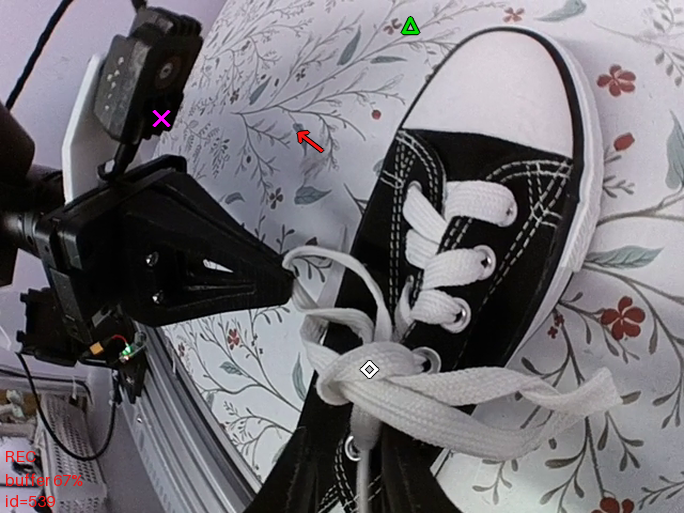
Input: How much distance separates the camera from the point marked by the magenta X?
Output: 134 mm
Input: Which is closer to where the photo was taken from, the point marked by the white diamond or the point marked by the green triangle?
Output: the point marked by the white diamond
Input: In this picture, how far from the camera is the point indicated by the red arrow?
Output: 243 mm
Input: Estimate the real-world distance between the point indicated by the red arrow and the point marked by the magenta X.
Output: 121 mm
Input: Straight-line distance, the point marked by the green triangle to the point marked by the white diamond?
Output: 204 mm
